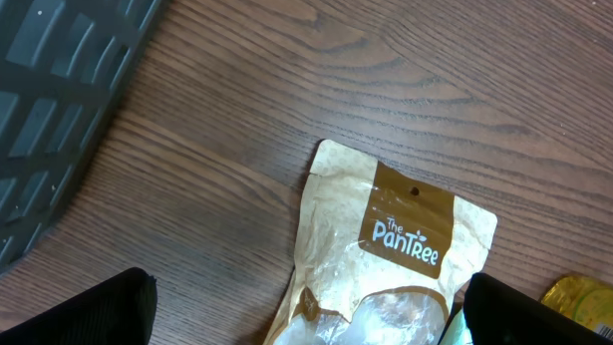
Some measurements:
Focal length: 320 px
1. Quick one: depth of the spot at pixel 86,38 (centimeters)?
The spot at pixel 86,38 sits about 14.3 centimeters away.
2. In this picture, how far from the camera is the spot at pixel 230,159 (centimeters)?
Around 23.1 centimeters.
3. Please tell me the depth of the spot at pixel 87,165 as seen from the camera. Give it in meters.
The camera is 0.219 meters from the spot at pixel 87,165.
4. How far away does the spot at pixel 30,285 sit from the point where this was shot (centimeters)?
It's roughly 22.5 centimeters from the lens.
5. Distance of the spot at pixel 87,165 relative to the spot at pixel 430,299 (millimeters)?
~255 millimeters
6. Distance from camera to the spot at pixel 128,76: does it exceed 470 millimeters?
No.
